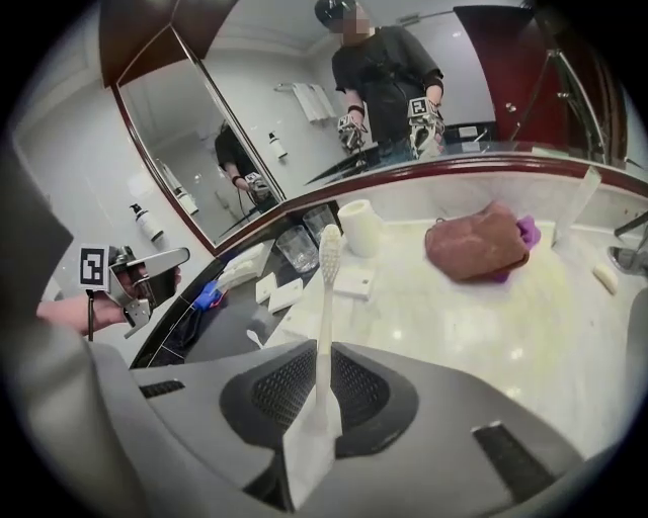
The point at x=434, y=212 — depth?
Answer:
It's 28.2 cm away.
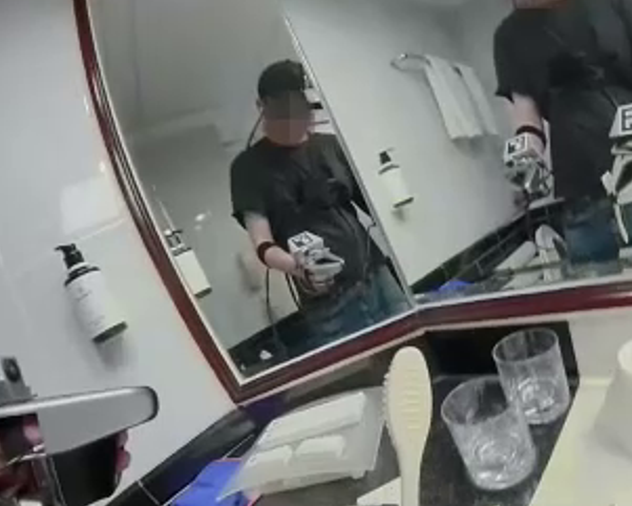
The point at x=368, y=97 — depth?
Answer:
It's 101.7 cm away.
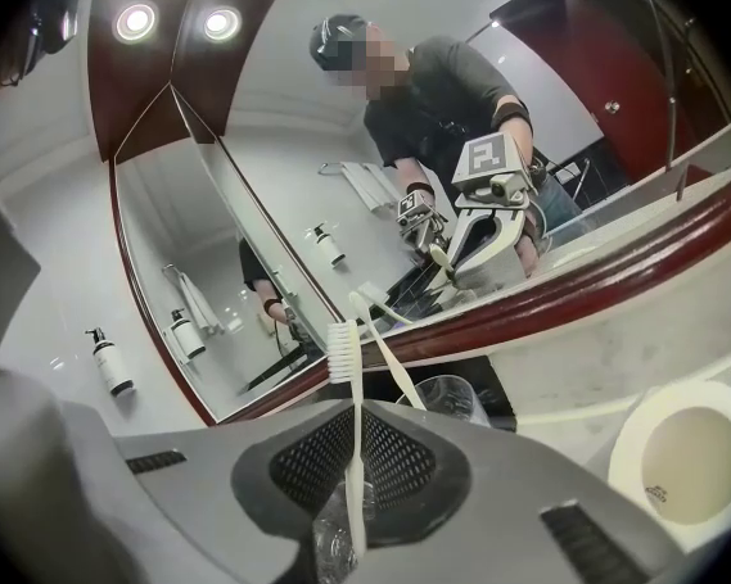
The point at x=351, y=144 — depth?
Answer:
It's 139.7 cm away.
